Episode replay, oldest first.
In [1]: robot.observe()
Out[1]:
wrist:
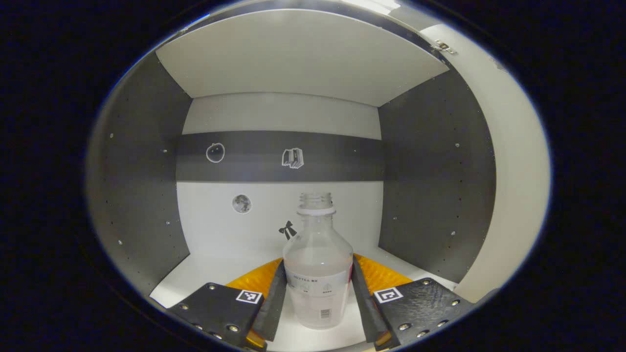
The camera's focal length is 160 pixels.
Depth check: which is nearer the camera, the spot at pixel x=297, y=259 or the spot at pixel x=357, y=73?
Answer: The spot at pixel x=297, y=259, by the look of it.
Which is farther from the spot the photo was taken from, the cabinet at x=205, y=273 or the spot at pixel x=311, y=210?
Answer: The more distant is the cabinet at x=205, y=273.
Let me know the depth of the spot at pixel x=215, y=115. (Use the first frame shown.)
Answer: Maybe 26.9 cm.
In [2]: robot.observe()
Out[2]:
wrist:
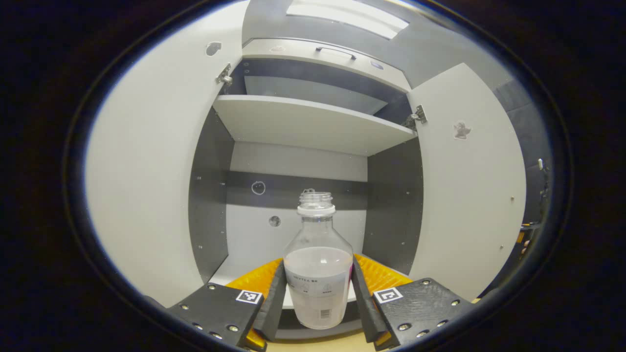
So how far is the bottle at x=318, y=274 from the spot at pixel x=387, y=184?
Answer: approx 44.4 cm
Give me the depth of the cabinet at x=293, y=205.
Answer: I'd say 48.0 cm.
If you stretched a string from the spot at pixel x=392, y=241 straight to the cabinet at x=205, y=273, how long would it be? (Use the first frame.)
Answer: I get 44.0 cm.
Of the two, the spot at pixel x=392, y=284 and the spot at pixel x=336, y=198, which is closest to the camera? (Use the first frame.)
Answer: The spot at pixel x=392, y=284 sits closer.
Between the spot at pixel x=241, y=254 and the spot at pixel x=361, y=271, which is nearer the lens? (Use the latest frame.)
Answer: The spot at pixel x=361, y=271 is nearer the lens.
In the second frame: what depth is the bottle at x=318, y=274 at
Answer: Roughly 9.9 cm from the viewpoint.
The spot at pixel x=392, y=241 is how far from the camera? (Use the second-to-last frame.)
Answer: Around 31.6 cm.
